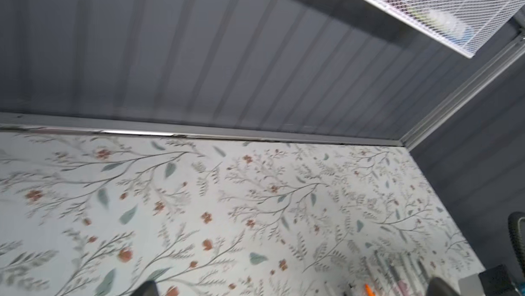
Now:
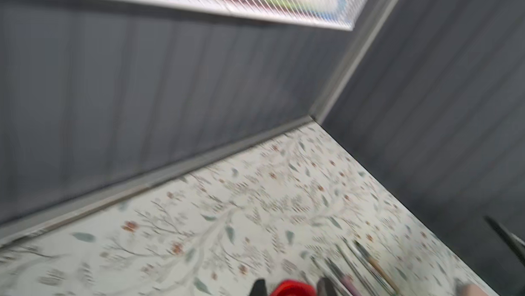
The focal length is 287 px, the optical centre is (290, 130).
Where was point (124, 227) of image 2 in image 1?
[244, 157]
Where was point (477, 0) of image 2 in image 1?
out of view
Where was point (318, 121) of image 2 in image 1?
[408, 148]
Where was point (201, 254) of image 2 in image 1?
[289, 202]
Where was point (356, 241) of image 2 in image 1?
[419, 260]
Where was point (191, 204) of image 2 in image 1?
[290, 164]
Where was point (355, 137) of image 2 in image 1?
[441, 175]
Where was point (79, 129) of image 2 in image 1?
[242, 75]
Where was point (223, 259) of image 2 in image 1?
[303, 213]
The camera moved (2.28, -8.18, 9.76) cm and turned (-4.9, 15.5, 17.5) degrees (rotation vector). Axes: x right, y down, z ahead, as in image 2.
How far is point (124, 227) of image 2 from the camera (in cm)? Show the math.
Same point in image 1: (244, 157)
Lens distortion: small, but non-square pixels can throw off triangulation
Estimated depth ≈ 42.6 cm
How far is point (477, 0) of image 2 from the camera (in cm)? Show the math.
Same point in image 1: out of view, so can't triangulate
Estimated depth ≈ 66.9 cm
